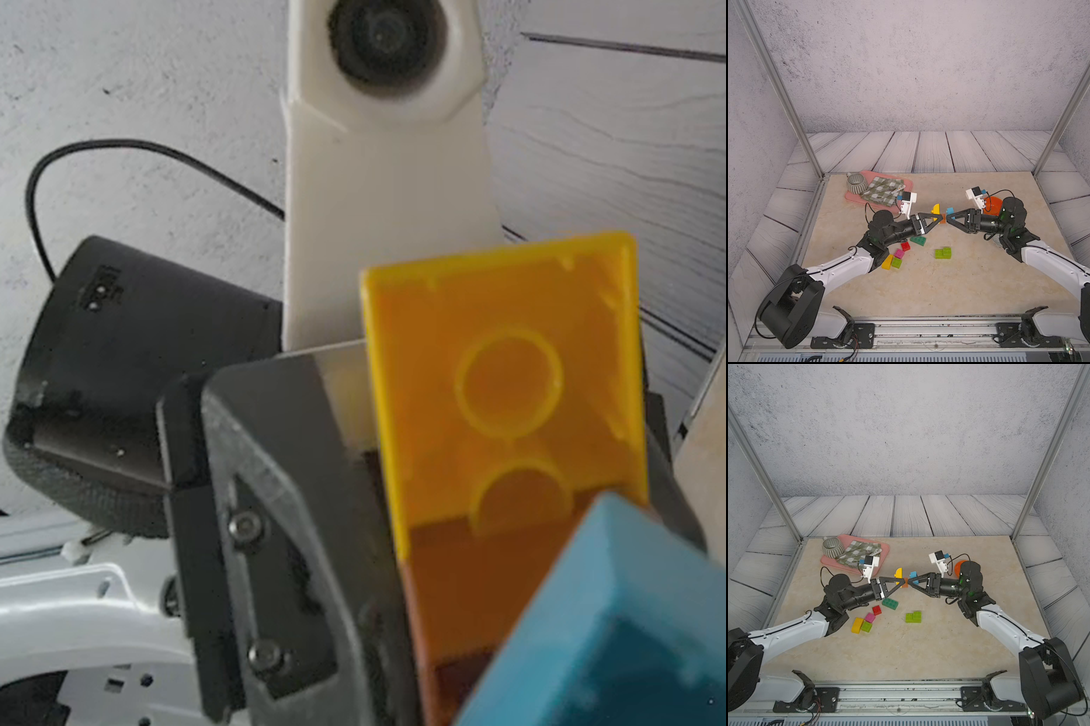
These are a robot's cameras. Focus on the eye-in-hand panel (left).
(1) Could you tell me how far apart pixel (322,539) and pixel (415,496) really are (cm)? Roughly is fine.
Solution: 2cm.
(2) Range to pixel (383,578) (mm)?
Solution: 126mm.
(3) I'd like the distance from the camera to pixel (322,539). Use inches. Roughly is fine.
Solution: 5in.
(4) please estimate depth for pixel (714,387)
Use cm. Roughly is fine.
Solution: 66cm.
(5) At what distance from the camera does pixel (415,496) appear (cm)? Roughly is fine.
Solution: 12cm.
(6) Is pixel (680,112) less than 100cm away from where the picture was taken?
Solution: Yep.
